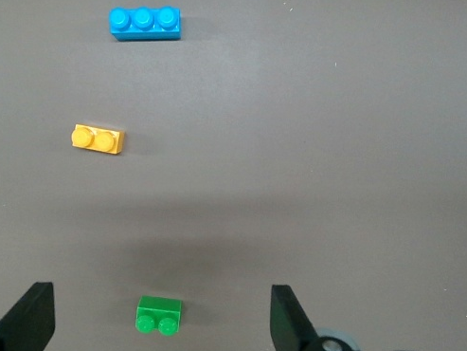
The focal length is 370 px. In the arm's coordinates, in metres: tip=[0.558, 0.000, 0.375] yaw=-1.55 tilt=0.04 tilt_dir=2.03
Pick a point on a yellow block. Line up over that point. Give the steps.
Yellow block: pixel (103, 139)
Going straight down, the gripper lands at: (189, 168)
Gap right in the picture ≈ -0.114 m
Gap up in the picture ≈ 0.047 m
Picture right, in the arm's axes = (cos(yaw), sin(yaw)) = (cos(-1.55), sin(-1.55)) = (0.021, -1.000)
Picture up, in the arm's axes = (-sin(yaw), cos(yaw)) = (1.000, 0.021)
Move = gap right × picture right + gap up × picture up = -0.114 × (0.021, -1.000) + 0.047 × (1.000, 0.021) = (0.045, 0.115) m
Goal = tip + move = (0.558, 0.000) + (0.045, 0.115) = (0.603, 0.115) m
Distance to move = √(0.045² + 0.115²) = 0.123 m
Lined up before the move (within 0.02 m)? 0.123 ≥ 0.02, so no
